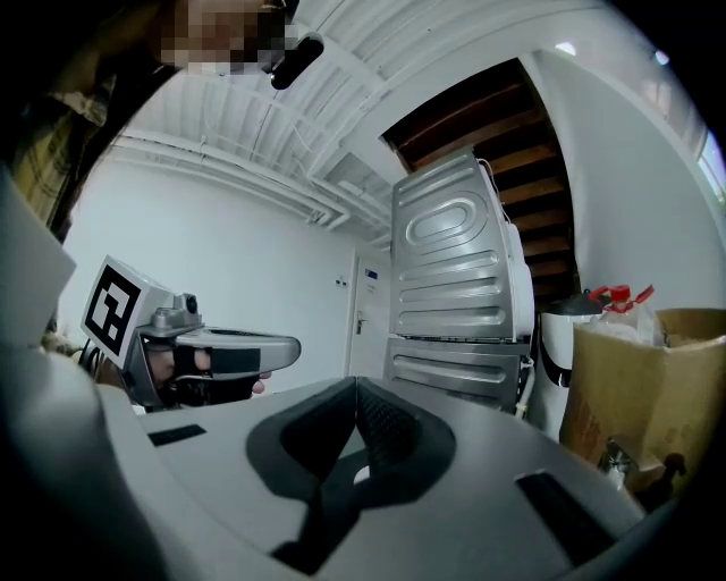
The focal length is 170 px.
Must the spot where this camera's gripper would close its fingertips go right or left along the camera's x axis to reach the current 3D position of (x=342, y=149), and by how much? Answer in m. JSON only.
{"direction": "left", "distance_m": 0.164}

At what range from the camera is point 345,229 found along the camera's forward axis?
2.462 meters

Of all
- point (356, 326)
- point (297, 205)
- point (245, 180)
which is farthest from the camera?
point (356, 326)

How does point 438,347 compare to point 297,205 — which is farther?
point 297,205

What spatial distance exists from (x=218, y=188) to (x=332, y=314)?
204.3 cm

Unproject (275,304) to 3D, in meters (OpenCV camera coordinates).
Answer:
(-0.934, 0.121, 1.740)

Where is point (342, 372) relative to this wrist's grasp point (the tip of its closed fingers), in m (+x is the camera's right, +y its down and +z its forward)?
(-0.250, 0.982, 2.013)

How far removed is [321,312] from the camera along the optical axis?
2073 mm

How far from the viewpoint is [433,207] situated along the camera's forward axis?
2.156 ft

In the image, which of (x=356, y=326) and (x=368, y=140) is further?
(x=356, y=326)

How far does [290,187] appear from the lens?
159.7 centimetres

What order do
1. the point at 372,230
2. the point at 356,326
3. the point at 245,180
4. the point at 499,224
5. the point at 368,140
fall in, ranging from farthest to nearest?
the point at 372,230 > the point at 356,326 > the point at 245,180 > the point at 368,140 > the point at 499,224

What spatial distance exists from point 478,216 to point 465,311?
0.344 m

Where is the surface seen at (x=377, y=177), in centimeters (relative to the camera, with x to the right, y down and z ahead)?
(17.8, -133.2, 175.3)

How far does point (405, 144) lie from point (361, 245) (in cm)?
159.0

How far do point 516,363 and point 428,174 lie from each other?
33.46 inches

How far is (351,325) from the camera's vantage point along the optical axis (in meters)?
2.306

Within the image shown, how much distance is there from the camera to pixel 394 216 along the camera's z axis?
0.823m

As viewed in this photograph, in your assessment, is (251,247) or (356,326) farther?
(356,326)

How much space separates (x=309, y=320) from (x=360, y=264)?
1.117m

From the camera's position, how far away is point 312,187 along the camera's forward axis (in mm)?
1705

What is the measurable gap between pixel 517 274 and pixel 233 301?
2060 mm

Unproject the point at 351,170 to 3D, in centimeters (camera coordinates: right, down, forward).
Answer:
(-11.8, -136.5, 167.3)

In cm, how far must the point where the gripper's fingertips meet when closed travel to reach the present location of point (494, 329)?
51.7

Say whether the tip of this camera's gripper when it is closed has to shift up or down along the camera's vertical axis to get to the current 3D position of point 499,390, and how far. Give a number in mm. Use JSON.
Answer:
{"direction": "down", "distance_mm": 228}

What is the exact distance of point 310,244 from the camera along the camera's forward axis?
6.845ft

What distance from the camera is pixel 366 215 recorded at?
2243 millimetres
